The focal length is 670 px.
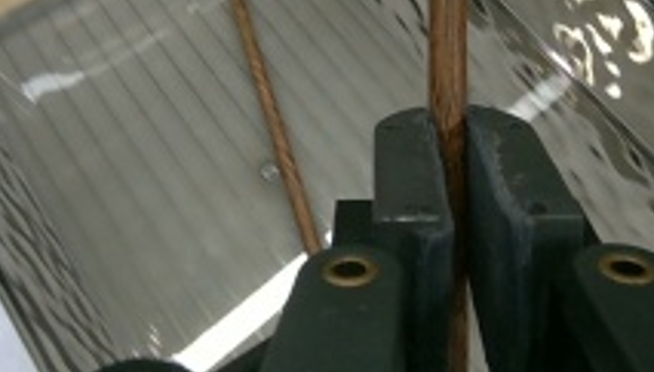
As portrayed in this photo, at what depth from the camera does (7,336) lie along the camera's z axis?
244 millimetres

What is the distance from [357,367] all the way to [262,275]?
0.621ft

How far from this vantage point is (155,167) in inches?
10.25

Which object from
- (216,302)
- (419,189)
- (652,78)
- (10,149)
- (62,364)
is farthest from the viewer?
(10,149)

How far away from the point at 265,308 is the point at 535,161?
171 mm

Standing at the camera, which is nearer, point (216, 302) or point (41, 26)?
point (216, 302)

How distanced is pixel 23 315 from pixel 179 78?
128 millimetres

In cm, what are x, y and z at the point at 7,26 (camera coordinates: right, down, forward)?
(-13.3, -6.7, 28.7)

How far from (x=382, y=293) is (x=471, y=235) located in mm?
28

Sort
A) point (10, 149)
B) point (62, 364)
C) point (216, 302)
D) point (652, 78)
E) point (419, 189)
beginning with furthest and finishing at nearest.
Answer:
1. point (10, 149)
2. point (216, 302)
3. point (652, 78)
4. point (62, 364)
5. point (419, 189)

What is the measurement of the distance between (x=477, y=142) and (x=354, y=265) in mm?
28

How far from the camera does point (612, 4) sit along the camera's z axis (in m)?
0.20

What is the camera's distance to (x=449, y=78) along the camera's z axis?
9.0 cm

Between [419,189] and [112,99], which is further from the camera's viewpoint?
[112,99]

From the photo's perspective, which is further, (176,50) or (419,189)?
(176,50)

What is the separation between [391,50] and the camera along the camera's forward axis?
0.27 m

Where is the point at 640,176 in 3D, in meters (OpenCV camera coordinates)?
(0.088, -0.002, 0.180)

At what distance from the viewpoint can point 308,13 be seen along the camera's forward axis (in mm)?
280

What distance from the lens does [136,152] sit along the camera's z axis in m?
0.26

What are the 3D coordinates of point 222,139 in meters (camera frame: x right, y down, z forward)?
(-0.040, -0.018, 0.262)

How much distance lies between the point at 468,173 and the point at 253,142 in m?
0.18

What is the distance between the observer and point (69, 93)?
0.27 metres

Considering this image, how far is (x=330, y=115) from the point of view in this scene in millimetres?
263
